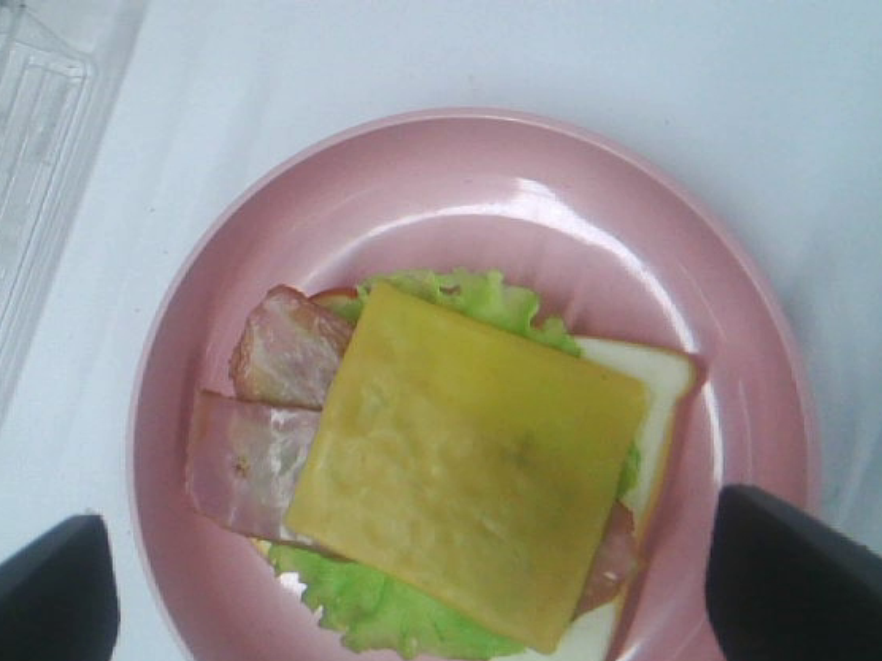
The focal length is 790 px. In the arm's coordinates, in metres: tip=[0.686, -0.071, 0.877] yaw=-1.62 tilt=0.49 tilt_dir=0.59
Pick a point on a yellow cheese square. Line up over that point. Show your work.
Yellow cheese square: at (471, 443)
Going straight down, the gripper lands at: (500, 472)
Gap right in the image ≈ -0.008 m
Gap up in the image ≈ 0.009 m
Image right, in the arm's axes = (cos(yaw), sin(yaw)) = (cos(-1.62), sin(-1.62)) = (-0.049, -0.999)
Image up, in the arm's axes = (-sin(yaw), cos(yaw)) = (0.999, -0.049)
Move = gap right · image right + gap up · image up = -0.008 · (-0.049, -0.999) + 0.009 · (0.999, -0.049) = (0.009, 0.008) m
New position = tip + move = (0.686, -0.071) + (0.009, 0.008) = (0.695, -0.063) m
Length of the move = √(0.009² + 0.008²) = 0.012 m
Lined up before the move (within 0.02 m)? 0.012 < 0.02, so yes
